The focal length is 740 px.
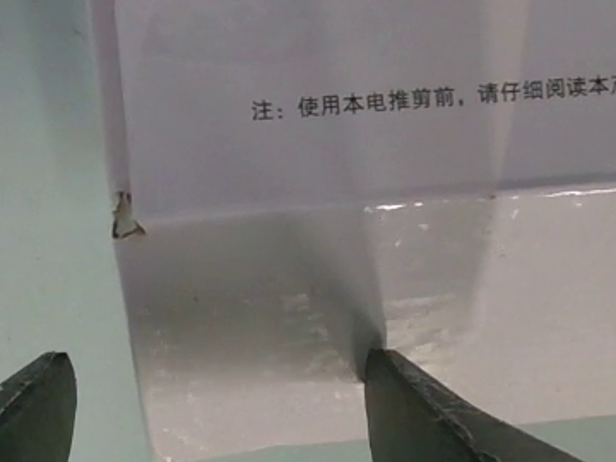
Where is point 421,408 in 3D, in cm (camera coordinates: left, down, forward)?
(-1.7, 2.6, 11.0)

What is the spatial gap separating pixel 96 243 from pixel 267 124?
0.097 m

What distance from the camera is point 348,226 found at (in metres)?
0.131

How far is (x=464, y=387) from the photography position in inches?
6.12

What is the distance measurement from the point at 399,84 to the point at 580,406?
0.080m

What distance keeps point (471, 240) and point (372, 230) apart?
18mm

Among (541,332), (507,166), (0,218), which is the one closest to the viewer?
(507,166)

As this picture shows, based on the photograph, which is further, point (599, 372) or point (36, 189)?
point (36, 189)

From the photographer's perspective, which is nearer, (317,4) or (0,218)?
(317,4)

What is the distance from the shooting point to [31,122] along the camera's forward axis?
20.2 centimetres

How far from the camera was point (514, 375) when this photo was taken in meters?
0.155

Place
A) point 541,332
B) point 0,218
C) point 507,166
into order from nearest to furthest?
point 507,166 → point 541,332 → point 0,218

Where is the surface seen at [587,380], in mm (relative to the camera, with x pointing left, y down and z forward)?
(-58, 31, 158)

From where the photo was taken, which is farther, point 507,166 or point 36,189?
point 36,189

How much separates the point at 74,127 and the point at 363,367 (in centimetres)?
11.0

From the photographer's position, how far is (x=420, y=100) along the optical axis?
0.438 ft

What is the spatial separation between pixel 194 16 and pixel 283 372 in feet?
0.228

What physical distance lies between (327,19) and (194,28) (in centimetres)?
2.4

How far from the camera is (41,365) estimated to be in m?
0.128

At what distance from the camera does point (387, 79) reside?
13.4cm

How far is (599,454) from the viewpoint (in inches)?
9.22

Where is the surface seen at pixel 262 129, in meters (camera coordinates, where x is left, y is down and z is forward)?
(0.008, -0.018, 0.129)

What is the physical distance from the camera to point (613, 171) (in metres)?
0.130
